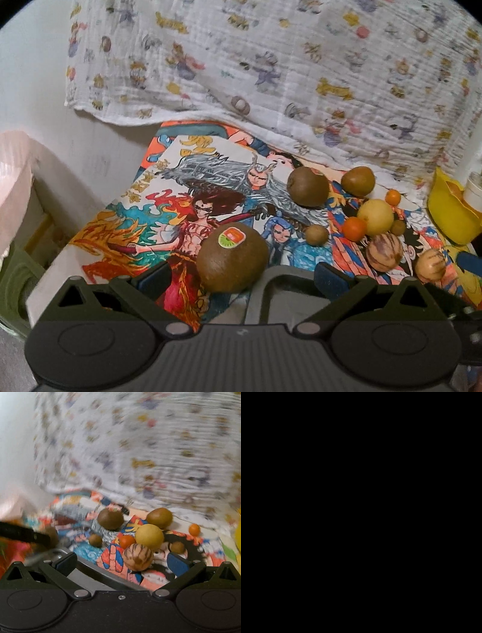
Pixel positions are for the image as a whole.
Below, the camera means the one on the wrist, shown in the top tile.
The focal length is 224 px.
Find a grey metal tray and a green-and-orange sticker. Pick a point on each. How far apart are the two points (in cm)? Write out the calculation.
Grey metal tray: at (286, 297), depth ~ 19.7 cm
Green-and-orange sticker: at (231, 238), depth ~ 17.9 cm
Offset across the image ~ 7.8 cm
Depth offset = 19.7 - 17.9 = 1.8 cm
Distance = sqrt(offset across the image**2 + depth offset**2) = sqrt(7.8**2 + 1.8**2) = 8.0 cm
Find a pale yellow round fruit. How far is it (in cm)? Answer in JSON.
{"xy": [375, 216], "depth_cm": 26.8}
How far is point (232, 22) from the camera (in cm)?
27.1
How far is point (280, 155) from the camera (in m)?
0.389
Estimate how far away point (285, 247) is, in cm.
24.3
